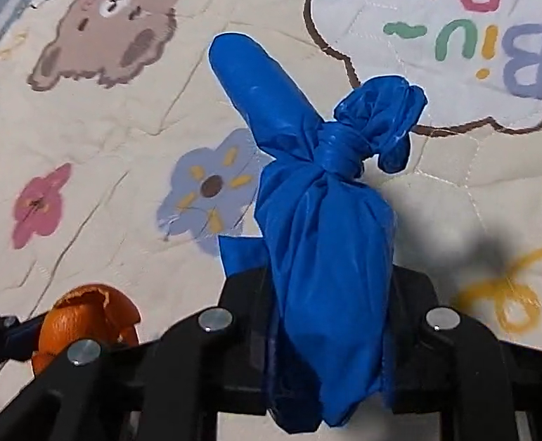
> Tell me how far into the scene the spot at <456, 116> sits, measured from the camera.
0.19 m
> In three-dimensional space, how far apart are the spot at <402, 72> and the spot at <111, 306>?
0.19 m
> How much more distant than the spot at <111, 306> is the spot at <448, 6>?
0.03 m
> Please verify whether the lens is less than 0.1 m from the spot at <162, 52>. Write 1 for yes and 0 for no.
0
> Measure how far the spot at <448, 6> and the spot at <456, 116> are from each other.
0.07 m
> Check: the spot at <43, 56> nearer than 0.18 m to camera? Write 1 for yes and 0 for no.
0
> Which sits further from the lens, the spot at <65, 139> or the spot at <402, 72>?
the spot at <65, 139>
> Next, the distance between the spot at <43, 56> and the spot at <65, 139>.
0.16 m
